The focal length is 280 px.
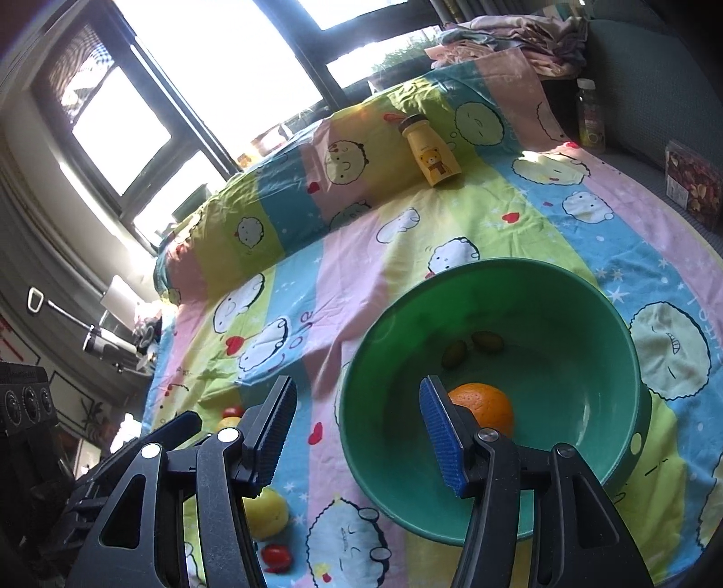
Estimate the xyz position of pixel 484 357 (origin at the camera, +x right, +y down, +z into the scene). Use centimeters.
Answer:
(11.6, 4.4, 23.8)

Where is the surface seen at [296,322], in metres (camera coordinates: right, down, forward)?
(-0.093, 0.019, 0.406)

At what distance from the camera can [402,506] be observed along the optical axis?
0.138 metres

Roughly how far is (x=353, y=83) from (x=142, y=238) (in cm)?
134.0

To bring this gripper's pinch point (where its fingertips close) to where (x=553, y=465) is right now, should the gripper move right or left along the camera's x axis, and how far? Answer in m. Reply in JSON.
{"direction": "right", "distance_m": 0.055}

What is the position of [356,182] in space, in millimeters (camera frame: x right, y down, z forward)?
(-5, -257, 525)

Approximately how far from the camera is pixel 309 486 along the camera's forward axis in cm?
23.8

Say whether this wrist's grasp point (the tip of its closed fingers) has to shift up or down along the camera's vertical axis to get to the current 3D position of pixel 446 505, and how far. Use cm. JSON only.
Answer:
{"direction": "down", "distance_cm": 10.7}

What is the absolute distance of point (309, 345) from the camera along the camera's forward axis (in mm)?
335

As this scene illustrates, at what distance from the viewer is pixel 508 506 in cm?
4.5

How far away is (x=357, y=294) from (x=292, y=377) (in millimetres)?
139

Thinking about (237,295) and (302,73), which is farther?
(302,73)

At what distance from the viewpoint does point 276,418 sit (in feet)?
0.297

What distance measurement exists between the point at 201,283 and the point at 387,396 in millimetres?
641

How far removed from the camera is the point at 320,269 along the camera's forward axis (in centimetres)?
46.1

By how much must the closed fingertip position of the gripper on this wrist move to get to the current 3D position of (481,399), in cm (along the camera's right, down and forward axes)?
(8.1, 2.4, 3.9)

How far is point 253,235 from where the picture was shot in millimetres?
616

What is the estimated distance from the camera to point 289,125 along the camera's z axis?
1.059m

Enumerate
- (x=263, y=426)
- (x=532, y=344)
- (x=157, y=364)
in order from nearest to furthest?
1. (x=263, y=426)
2. (x=532, y=344)
3. (x=157, y=364)

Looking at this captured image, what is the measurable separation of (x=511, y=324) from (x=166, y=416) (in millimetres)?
613

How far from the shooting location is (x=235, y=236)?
0.619 metres

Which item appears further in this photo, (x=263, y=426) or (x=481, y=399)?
(x=481, y=399)

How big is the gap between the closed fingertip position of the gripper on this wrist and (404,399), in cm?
12.6

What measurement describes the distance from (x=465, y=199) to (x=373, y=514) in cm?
43.3

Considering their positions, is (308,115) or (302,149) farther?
(308,115)

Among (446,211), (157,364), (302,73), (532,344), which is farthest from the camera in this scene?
(302,73)

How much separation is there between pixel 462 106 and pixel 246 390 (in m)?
0.648
